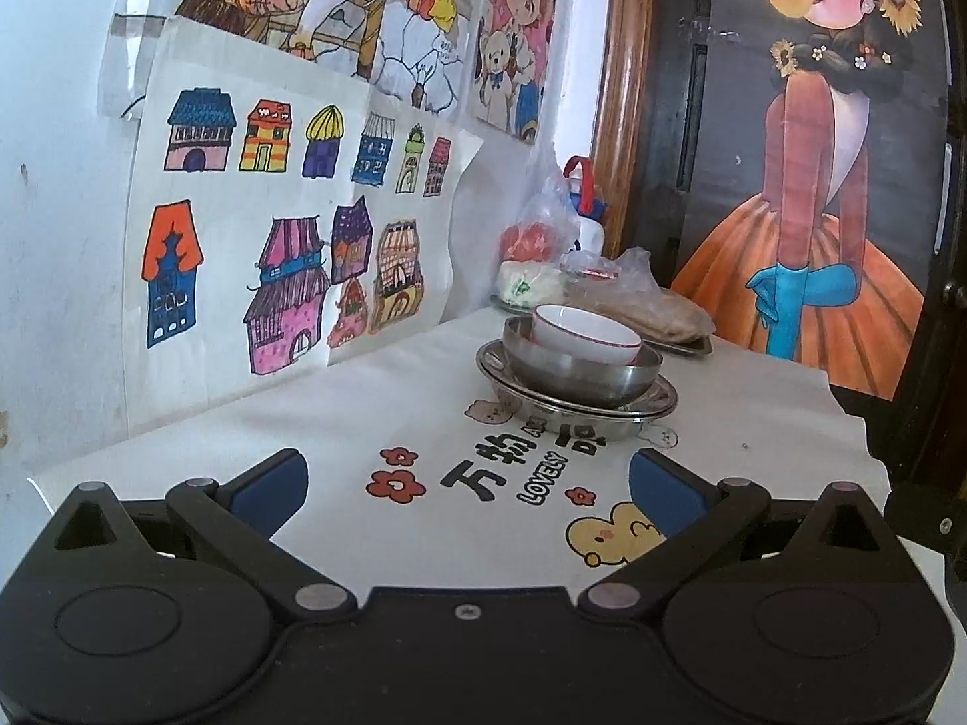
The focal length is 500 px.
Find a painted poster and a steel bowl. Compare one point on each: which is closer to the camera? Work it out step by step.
Painted poster: pixel (813, 215), depth ≈ 84.5 cm
Steel bowl: pixel (575, 380), depth ≈ 34.5 cm
Depths: 34.5 < 84.5
Closer: steel bowl
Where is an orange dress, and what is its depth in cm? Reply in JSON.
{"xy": [861, 344], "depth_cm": 84.9}
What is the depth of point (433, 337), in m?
0.53
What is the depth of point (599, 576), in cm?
21.8
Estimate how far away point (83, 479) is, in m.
0.20
